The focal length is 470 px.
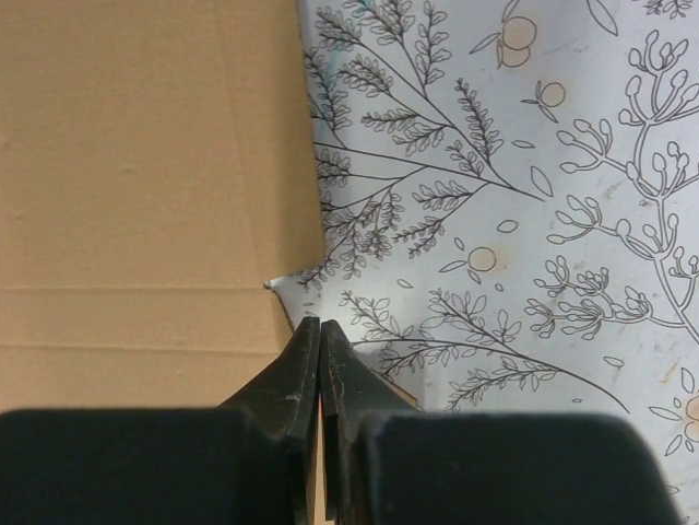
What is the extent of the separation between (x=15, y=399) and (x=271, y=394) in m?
0.206

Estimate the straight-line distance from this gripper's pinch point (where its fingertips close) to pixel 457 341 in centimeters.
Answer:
5.6

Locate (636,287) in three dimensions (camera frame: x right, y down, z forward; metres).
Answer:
(0.093, 0.008, 0.158)

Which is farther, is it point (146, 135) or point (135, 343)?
point (135, 343)

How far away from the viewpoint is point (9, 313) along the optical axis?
7.92 inches

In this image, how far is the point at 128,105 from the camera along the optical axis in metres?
0.160

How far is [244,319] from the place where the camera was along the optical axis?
18.5 cm

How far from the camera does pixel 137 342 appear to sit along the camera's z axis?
196 mm

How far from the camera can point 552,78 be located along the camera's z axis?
141 millimetres

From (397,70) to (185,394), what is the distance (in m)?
0.155

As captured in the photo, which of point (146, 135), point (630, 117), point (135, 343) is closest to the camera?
point (630, 117)

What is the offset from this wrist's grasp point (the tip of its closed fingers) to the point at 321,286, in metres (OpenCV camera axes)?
(-0.001, -0.011, 0.027)

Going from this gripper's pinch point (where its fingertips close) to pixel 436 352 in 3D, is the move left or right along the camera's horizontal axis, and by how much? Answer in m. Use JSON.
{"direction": "right", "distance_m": 0.041}

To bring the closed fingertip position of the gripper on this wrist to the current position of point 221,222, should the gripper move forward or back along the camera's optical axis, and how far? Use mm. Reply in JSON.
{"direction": "forward", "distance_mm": 22}

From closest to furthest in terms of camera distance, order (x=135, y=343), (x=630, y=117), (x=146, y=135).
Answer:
(x=630, y=117) → (x=146, y=135) → (x=135, y=343)

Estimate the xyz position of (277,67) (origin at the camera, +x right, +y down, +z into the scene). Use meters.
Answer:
(-0.023, -0.062, 0.150)

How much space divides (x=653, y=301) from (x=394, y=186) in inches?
3.65

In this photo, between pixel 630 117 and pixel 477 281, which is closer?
pixel 630 117

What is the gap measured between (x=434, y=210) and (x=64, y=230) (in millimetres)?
143

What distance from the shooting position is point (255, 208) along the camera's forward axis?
0.167 meters

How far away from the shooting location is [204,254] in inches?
6.94

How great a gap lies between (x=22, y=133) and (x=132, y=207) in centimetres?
4.9

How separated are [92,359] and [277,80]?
14.6cm

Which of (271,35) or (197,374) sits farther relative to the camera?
(197,374)

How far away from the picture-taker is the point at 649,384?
16.9cm

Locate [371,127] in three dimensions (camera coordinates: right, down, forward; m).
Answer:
(0.007, -0.044, 0.154)

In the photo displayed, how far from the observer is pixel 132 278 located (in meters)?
0.185
